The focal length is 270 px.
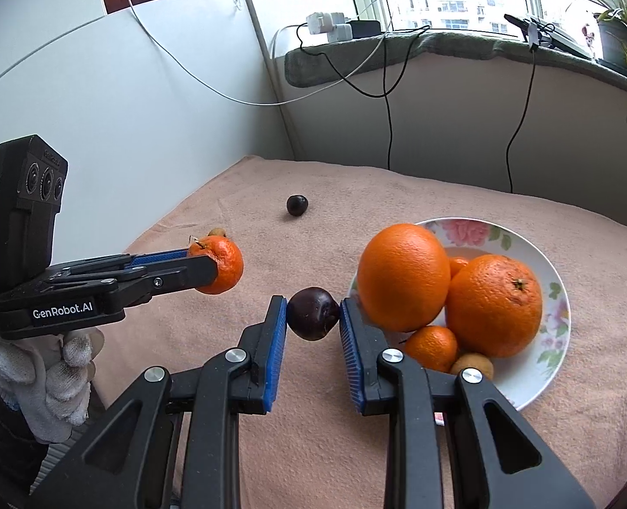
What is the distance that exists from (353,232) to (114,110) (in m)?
0.395

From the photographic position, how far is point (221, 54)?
0.388 meters

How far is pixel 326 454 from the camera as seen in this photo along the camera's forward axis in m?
0.140

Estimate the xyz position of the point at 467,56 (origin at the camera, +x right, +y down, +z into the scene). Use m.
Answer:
(0.239, -0.296, 0.273)

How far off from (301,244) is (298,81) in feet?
1.279

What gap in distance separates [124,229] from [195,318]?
0.785ft

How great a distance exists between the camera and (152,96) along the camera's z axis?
0.321 m

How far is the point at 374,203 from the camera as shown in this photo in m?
0.318

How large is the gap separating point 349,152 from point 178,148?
0.342 metres

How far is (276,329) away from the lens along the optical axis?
97 millimetres

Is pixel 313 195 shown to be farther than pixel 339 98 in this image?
No

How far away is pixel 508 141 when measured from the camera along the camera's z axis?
32.0 centimetres

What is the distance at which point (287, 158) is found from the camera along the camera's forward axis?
0.630 meters

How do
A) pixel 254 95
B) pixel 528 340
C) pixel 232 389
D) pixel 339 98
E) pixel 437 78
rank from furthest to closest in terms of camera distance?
pixel 254 95 → pixel 339 98 → pixel 437 78 → pixel 528 340 → pixel 232 389

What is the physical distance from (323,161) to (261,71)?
0.848ft

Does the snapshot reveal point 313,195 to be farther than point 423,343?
Yes

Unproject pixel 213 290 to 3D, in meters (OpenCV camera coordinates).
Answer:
(-0.065, 0.024, 0.166)

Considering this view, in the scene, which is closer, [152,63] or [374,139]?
[152,63]

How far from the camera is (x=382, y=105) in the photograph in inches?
16.34

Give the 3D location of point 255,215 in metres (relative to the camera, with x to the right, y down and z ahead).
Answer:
(-0.081, -0.054, 0.361)

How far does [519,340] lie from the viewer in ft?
0.399

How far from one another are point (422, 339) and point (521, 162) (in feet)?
1.277

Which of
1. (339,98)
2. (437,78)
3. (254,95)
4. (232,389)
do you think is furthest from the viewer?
(254,95)
